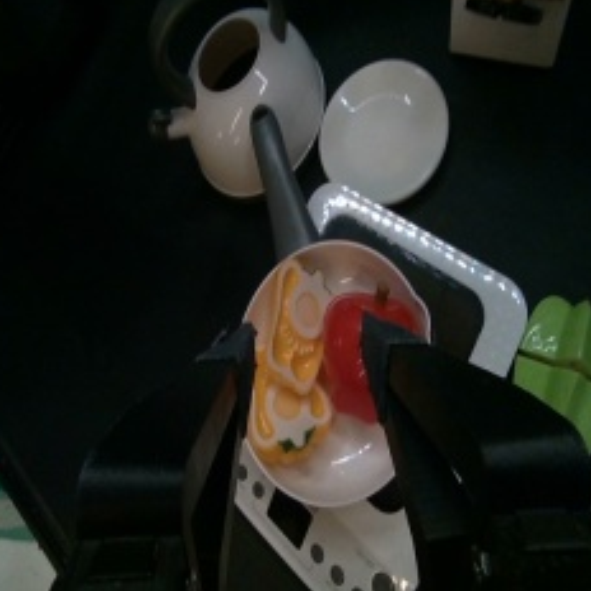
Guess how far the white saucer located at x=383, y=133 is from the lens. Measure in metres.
0.322
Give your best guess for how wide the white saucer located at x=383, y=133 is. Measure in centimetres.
9.8
